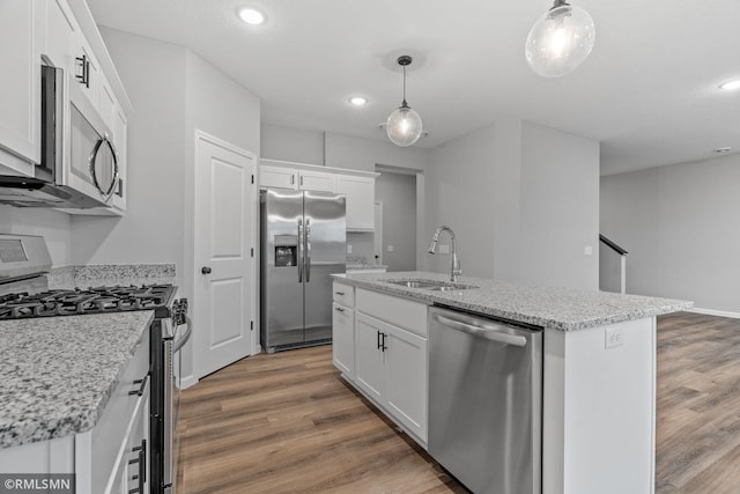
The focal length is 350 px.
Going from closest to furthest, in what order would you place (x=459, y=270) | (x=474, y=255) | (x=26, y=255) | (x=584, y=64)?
(x=26, y=255) < (x=459, y=270) < (x=584, y=64) < (x=474, y=255)

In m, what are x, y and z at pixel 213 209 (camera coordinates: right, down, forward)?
(-1.39, -0.33, 3.10)

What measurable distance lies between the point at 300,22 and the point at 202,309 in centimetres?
237

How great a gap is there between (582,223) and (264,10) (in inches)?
185

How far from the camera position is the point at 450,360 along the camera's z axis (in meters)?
1.64

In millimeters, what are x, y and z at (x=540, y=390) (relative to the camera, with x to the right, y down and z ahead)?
(612, 515, 1254)

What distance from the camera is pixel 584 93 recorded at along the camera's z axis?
3.55 meters

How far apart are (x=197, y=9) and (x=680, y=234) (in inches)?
304

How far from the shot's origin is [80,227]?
244 cm

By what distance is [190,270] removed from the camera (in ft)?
9.21

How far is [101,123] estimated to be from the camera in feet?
5.19

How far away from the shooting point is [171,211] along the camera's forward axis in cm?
273

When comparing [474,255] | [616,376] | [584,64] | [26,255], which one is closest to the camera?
[616,376]

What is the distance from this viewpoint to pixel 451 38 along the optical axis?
2.67 meters

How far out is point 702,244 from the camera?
589 cm

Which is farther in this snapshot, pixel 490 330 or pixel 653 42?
pixel 653 42

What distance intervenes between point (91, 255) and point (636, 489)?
11.0ft

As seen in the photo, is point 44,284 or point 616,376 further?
point 44,284

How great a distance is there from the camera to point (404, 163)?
5.46 m

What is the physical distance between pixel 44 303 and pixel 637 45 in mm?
3981

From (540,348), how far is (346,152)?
418 cm

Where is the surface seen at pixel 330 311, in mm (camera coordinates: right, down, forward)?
(-465, 756, 4074)

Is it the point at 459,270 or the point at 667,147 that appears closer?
the point at 459,270
